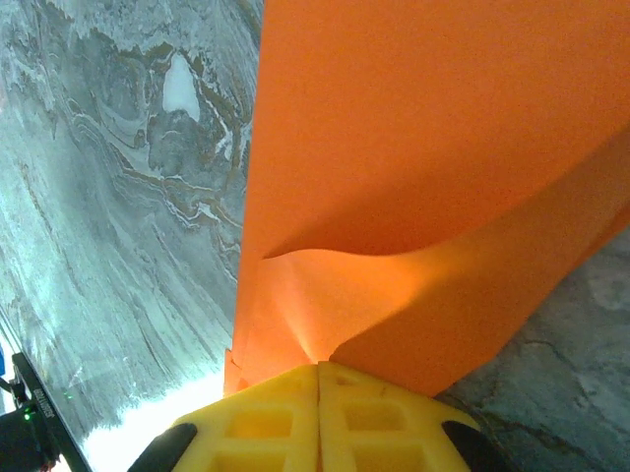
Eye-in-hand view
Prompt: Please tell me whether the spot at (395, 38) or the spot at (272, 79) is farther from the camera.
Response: the spot at (272, 79)

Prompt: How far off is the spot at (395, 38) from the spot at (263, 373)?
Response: 3.6 inches

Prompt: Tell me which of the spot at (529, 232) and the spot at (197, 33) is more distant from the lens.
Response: the spot at (197, 33)

